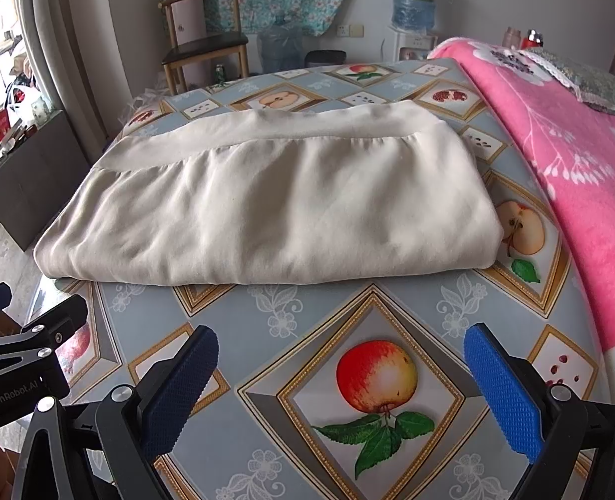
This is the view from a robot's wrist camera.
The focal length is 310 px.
Between point (366,427) and point (109,64), which is further from where the shot was taken? Answer in JSON. -> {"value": "point (109,64)"}
Give me the depth of point (488,153). (Unit: cm) Answer in JSON. -> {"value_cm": 32.0}
Estimate the true distance between point (187,464) and point (488,153). (Unit: cm) Answer in JSON. -> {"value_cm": 44.1}
How much farther into the scene does point (428,242) lie than point (187,464), in cm? Answer in JSON. -> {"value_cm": 6.2}
what is distance of point (537,280) to the camera
(Unit: cm) Answer in JSON. -> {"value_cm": 21.2}
